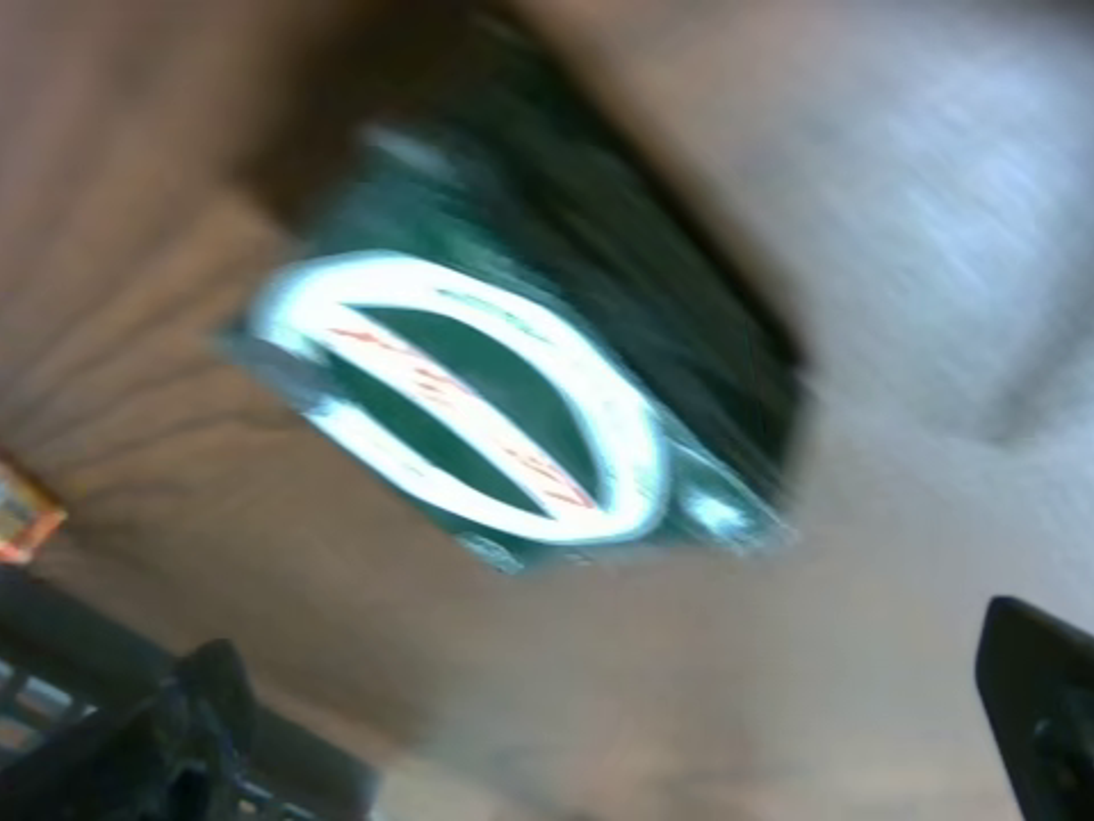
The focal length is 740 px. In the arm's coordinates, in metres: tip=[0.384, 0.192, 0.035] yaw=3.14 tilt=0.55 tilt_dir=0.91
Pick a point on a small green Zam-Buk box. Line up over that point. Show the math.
Small green Zam-Buk box: pixel (513, 334)
Where the gripper would land: (689, 422)
Offset right in the image ~ -0.017 m
Offset up in the image ~ 0.037 m
Image right, in the arm's axes = (cos(yaw), sin(yaw)) = (cos(3.14), sin(3.14)) = (-1.000, 0.002)
Image up, in the arm's axes = (-sin(yaw), cos(yaw)) = (-0.002, -1.000)
Move = offset right * image right + offset up * image up = -0.017 * (-1.000, 0.002) + 0.037 * (-0.002, -1.000) = (0.017, -0.037) m
Target = tip + move = (0.384, 0.192) + (0.017, -0.037) = (0.401, 0.155) m
Distance to move = sqrt(0.017**2 + (-0.037)**2) = 0.041 m
Lined up before the move (within 0.02 m)? 0.041 >= 0.02, so no
